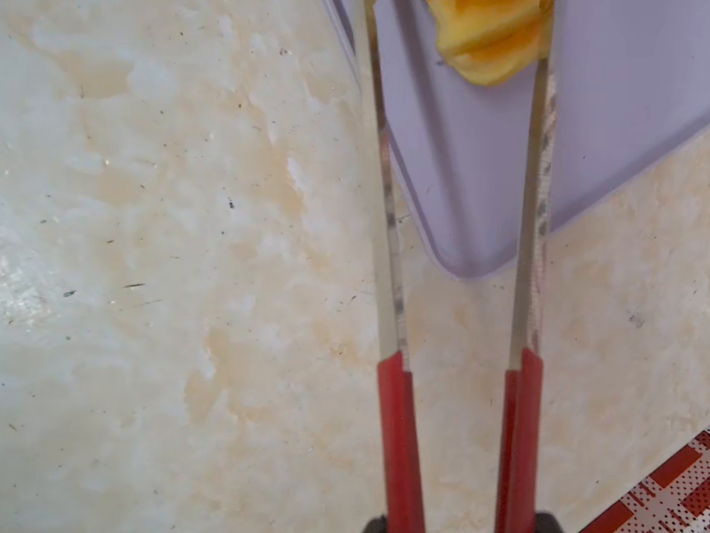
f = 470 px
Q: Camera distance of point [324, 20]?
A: About 20.7 centimetres.
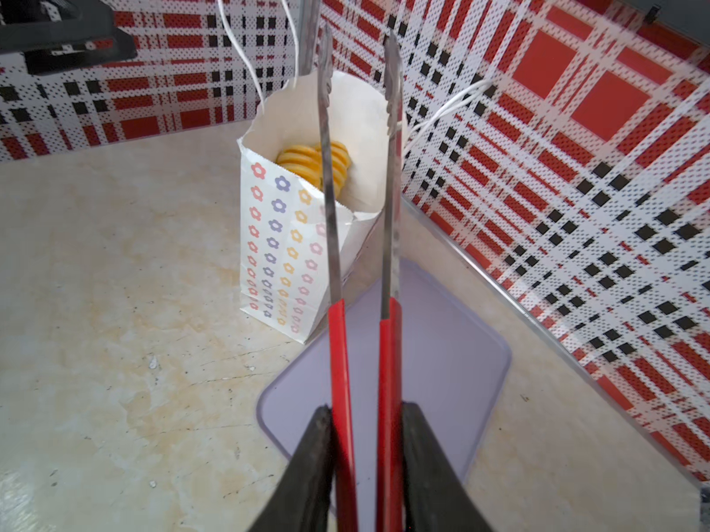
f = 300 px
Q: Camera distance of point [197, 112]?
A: About 71.6 centimetres.
